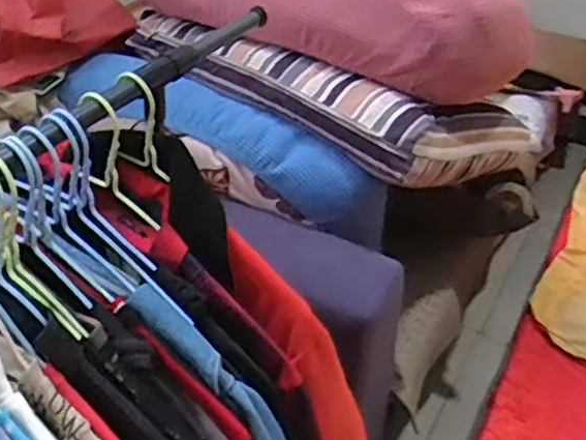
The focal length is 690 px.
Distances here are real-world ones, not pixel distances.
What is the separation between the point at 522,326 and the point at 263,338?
36.85 inches

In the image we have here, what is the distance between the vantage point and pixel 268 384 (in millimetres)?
596

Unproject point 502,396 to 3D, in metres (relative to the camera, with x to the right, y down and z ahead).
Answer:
(0.357, 0.297, 1.263)

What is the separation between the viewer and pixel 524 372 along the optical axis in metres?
1.321

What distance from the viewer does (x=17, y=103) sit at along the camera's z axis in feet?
4.239

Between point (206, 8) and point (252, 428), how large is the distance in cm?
89.8

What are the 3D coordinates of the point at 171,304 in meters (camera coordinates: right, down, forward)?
(-0.104, 0.071, 0.587)

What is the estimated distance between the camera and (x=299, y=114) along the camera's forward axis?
1.155m

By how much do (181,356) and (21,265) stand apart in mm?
152

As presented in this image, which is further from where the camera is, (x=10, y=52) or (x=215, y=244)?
(x=10, y=52)

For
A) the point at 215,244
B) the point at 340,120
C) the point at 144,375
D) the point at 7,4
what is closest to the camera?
the point at 144,375

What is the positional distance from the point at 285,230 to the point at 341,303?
14.9 centimetres

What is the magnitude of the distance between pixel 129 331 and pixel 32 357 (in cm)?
8.1

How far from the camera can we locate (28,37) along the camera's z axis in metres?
1.254

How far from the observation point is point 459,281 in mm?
1637

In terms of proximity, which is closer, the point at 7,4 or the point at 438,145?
the point at 438,145

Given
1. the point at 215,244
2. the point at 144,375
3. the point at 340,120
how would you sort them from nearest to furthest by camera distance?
the point at 144,375 < the point at 215,244 < the point at 340,120

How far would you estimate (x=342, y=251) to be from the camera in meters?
1.135

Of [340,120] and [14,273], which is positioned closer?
[14,273]

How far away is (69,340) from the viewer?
0.531 m

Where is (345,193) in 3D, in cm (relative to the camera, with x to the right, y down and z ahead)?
(8.5, -4.6, 115.0)

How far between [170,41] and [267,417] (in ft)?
3.080

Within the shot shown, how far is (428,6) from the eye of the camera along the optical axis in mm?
1032
